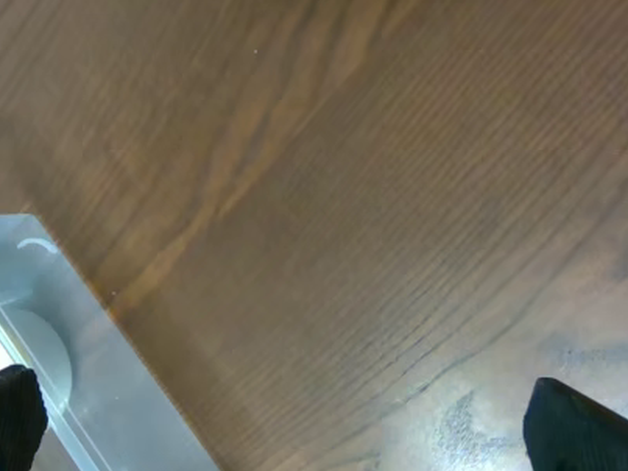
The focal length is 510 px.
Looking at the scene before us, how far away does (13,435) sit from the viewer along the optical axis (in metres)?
0.086

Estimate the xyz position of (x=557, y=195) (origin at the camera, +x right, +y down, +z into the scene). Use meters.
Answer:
(0.126, -0.021, 0.271)

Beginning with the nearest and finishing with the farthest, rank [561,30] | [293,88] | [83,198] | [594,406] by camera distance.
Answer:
[594,406] < [561,30] < [293,88] < [83,198]

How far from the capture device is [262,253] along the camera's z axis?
1.075ft

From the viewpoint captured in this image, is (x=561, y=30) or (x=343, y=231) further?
(x=343, y=231)

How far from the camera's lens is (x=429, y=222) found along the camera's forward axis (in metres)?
0.293

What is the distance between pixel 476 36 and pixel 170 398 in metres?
0.310

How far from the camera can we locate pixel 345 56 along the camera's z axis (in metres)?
0.295

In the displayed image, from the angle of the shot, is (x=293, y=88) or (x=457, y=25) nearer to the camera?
(x=457, y=25)

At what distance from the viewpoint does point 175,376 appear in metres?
0.362

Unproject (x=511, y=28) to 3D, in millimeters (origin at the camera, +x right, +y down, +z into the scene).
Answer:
(102, -107, 267)

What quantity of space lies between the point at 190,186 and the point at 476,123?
0.598ft

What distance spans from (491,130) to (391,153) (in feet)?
0.177

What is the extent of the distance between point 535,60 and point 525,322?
0.139m

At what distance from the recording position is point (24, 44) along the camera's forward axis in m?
0.365

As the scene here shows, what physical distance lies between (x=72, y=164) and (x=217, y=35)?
149 mm

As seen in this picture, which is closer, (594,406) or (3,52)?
(594,406)

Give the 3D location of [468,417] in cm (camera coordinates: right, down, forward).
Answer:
(8.9, 10.5, 30.1)

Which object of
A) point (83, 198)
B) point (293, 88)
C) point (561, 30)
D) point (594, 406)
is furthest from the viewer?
point (83, 198)

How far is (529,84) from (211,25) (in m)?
0.192

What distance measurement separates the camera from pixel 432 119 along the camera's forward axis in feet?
0.936

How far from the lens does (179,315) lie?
0.353 meters

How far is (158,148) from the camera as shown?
0.341m
